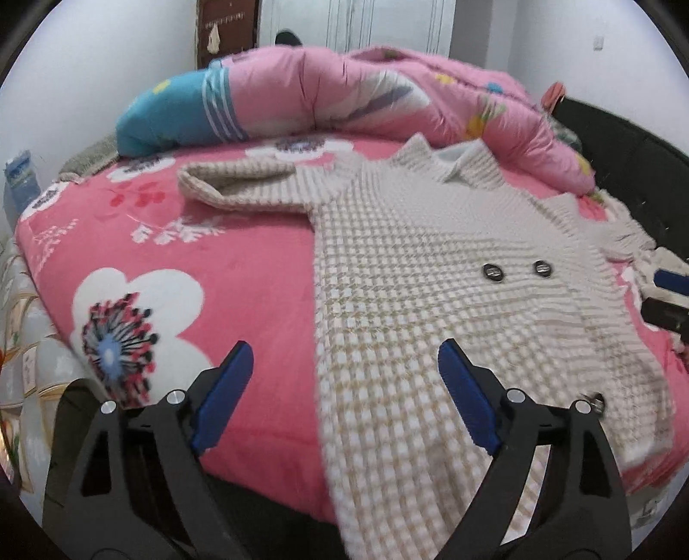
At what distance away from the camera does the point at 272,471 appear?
0.142 metres

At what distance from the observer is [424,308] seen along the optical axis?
224 mm

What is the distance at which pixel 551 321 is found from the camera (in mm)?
202

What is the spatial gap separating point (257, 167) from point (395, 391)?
1.108 ft

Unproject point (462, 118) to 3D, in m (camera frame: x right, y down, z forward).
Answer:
(0.316, -0.426, 0.583)

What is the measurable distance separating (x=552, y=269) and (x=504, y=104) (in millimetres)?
604

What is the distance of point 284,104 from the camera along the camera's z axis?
551 mm

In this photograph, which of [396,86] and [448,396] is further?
[396,86]

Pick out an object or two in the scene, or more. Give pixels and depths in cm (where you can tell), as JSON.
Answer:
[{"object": "dark headboard", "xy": [624, 164]}, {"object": "pink flowered bed", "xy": [206, 276], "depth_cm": 23.7}, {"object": "beige-and-white knitted coat", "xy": [430, 276], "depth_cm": 25.5}]

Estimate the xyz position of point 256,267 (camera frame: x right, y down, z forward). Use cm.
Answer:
(-8.9, -0.7, 25.2)

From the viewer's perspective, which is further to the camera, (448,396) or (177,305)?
(177,305)

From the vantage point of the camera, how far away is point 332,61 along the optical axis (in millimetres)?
515

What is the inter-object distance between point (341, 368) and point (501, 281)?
192 mm

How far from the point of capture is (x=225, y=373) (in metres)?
0.084

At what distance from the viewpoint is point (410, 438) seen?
141 millimetres

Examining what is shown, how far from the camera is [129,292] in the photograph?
206 millimetres

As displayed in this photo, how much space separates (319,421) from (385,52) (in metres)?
0.975

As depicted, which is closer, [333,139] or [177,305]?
[177,305]
